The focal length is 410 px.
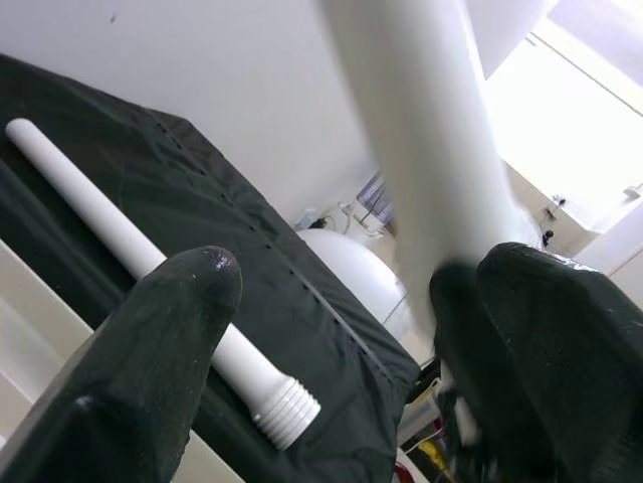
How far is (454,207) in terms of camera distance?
0.386 feet

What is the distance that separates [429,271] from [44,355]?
0.24 metres

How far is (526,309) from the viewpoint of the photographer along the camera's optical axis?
80 mm

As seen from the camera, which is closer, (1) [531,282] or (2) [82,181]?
(1) [531,282]

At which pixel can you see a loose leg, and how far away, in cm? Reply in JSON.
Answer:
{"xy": [151, 293], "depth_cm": 7.0}

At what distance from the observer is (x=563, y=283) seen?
0.237 ft

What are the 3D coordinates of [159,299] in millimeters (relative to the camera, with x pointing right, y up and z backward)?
(-28, -10, -69)

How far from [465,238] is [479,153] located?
2.5cm

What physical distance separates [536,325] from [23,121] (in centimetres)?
51.2

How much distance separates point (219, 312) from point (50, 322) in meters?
0.22

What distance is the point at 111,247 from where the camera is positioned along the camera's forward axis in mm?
371

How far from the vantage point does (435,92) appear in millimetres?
115

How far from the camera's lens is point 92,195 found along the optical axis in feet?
1.27

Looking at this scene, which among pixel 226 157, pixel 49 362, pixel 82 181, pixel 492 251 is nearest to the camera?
pixel 492 251

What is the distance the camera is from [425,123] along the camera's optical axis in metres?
0.11

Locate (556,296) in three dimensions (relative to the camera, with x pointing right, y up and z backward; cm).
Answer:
(4.1, -1.0, -7.3)

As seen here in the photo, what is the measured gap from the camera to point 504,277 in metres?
0.09

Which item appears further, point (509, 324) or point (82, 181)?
point (82, 181)
